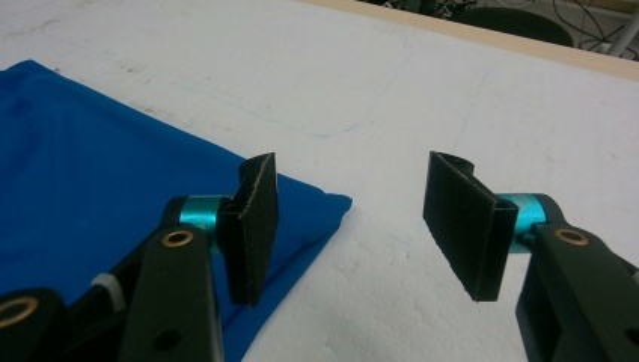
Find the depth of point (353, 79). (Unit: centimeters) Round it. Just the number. 30
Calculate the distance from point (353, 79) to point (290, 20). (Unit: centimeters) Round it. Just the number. 14
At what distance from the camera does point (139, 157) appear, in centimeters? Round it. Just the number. 23
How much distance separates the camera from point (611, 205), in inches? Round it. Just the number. 8
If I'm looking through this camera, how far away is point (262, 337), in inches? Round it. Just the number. 6
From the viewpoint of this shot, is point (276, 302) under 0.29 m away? yep
